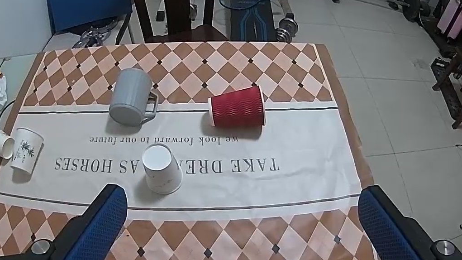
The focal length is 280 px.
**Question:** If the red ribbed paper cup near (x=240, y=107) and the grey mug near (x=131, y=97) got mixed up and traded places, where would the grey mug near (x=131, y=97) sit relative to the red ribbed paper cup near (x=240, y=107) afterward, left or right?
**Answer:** Right

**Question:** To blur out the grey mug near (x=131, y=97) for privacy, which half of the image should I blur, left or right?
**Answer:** Left

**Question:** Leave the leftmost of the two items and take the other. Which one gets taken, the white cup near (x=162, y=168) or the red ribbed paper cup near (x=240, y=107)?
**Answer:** The red ribbed paper cup

